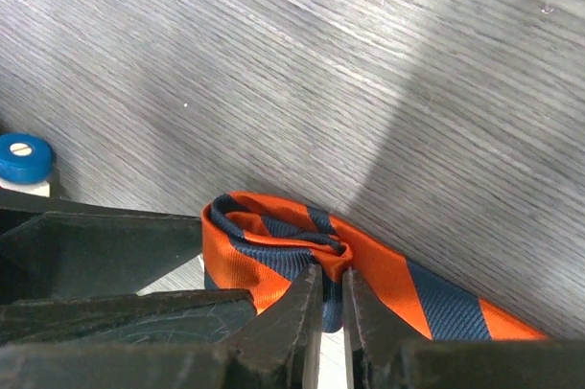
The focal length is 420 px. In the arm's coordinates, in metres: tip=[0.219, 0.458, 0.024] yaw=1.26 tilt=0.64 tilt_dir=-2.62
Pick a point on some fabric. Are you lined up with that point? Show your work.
Fabric: pixel (269, 234)
Spot straight below the gripper: (346, 260)
Gap right in the image ≈ -0.025 m
Gap up in the image ≈ 0.012 m
Image right, in the arm's axes = (cos(yaw), sin(yaw)) = (cos(1.26), sin(1.26)) = (0.306, 0.952)
Image up, in the arm's axes = (-sin(yaw), cos(yaw)) = (-0.952, 0.306)
Move = gap right * image right + gap up * image up = -0.025 * (0.306, 0.952) + 0.012 * (-0.952, 0.306) = (-0.019, -0.020) m
New position = tip + move = (0.219, 0.458) + (-0.019, -0.020) = (0.200, 0.438) m
Distance to move = sqrt((-0.019)^2 + (-0.020)^2) = 0.028 m
Lined up (within 0.02 m)? 0.028 >= 0.02, so no
